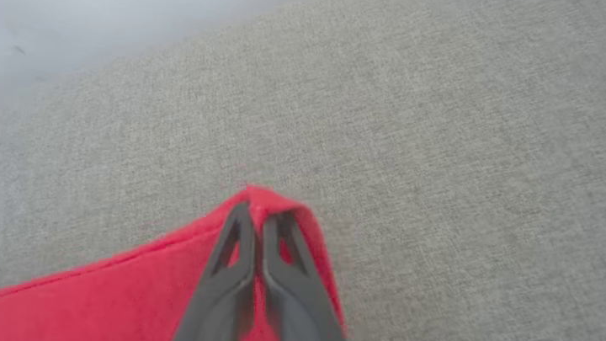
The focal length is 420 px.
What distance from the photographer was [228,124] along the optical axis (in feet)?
0.596

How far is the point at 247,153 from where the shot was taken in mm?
172

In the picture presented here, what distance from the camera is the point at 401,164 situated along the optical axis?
0.525 ft

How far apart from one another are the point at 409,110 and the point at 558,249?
0.235 ft

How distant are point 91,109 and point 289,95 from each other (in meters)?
0.107

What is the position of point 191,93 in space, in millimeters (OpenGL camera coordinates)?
(-54, 37, -197)

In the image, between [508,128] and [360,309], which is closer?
[360,309]

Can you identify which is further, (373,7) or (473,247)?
(373,7)

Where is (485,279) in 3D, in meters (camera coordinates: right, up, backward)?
(0.058, -0.035, -0.137)

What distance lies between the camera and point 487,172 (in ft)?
0.508

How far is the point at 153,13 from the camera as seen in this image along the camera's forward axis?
426 mm

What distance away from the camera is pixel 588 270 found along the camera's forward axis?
0.445 feet

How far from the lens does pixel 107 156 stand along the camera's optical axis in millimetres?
186

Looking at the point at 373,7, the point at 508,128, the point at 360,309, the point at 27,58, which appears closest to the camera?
the point at 360,309

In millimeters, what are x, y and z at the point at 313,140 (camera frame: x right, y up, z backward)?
(4, 12, -170)

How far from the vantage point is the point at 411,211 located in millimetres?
150

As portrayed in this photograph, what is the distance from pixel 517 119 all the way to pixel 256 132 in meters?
0.103

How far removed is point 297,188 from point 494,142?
7.6 cm

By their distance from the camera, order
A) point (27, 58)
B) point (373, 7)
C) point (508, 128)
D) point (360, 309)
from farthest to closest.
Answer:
point (27, 58) > point (373, 7) > point (508, 128) > point (360, 309)

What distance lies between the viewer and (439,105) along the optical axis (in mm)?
172

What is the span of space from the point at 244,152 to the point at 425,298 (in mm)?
88

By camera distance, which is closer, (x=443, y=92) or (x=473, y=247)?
(x=473, y=247)

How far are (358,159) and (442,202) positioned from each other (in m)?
0.034
